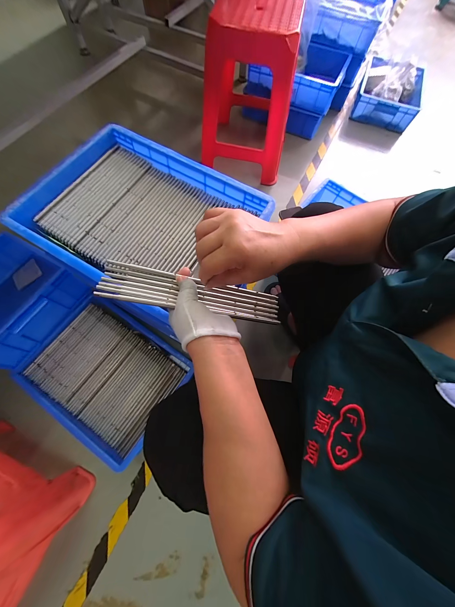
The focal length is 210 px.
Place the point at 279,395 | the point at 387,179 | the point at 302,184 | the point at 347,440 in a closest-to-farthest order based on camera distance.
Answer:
the point at 347,440 < the point at 279,395 < the point at 302,184 < the point at 387,179

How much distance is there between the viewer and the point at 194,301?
26.4 cm

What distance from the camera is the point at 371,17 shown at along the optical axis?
34.18 inches

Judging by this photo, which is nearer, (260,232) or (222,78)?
(260,232)

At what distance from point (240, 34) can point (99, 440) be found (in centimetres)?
117.1

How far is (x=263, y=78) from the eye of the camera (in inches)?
36.83

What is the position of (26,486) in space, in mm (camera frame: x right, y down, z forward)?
(-438, 398, 466)

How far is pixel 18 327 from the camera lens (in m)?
0.525

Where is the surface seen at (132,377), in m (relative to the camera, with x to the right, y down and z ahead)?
(-0.273, 0.211, 0.615)

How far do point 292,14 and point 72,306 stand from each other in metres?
1.120

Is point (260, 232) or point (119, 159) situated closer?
point (260, 232)

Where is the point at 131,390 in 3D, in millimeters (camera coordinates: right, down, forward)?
(-270, 247, 605)

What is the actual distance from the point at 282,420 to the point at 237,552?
158mm

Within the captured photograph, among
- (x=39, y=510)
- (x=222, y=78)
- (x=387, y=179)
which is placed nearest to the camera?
(x=39, y=510)

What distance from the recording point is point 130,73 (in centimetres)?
109.6

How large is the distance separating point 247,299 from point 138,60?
1.525 m

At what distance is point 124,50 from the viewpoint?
41.18 inches

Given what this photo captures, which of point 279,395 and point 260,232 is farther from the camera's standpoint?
point 279,395

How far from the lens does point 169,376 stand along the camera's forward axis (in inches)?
24.53

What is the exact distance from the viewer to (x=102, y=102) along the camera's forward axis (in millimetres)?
1126

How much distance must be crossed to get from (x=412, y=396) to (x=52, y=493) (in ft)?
2.330

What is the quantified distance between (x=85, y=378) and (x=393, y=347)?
701 mm

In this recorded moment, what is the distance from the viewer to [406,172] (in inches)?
64.95
